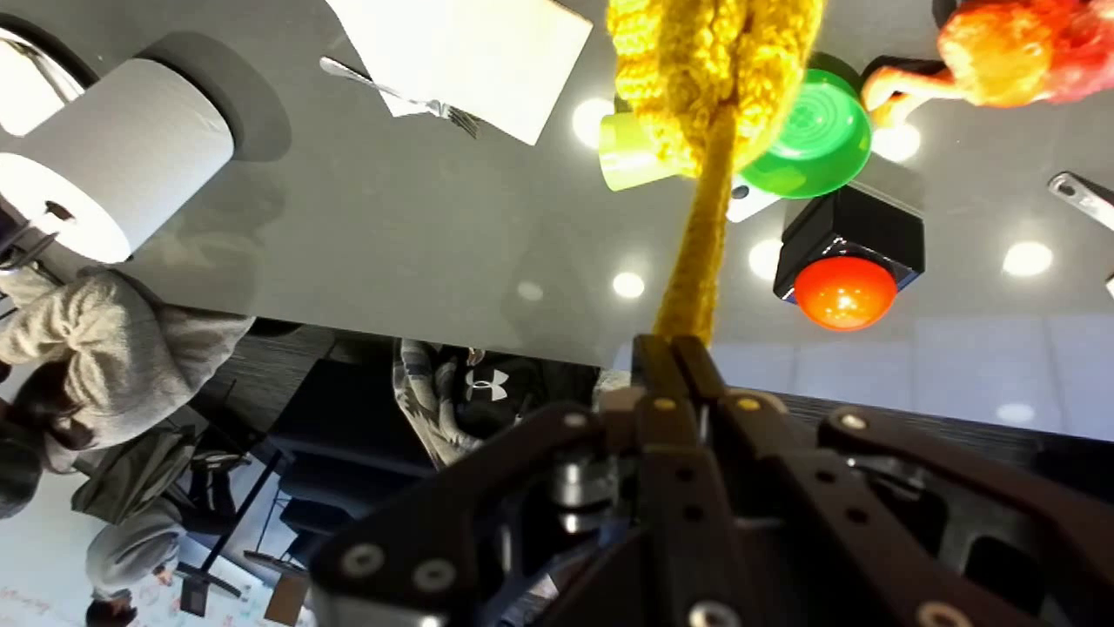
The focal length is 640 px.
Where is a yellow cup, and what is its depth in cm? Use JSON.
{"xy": [632, 153], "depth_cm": 60.2}
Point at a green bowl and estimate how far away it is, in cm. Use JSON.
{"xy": [817, 139], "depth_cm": 59.7}
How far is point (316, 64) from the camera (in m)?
0.738
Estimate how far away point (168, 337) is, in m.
1.538
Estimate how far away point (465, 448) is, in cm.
116.9
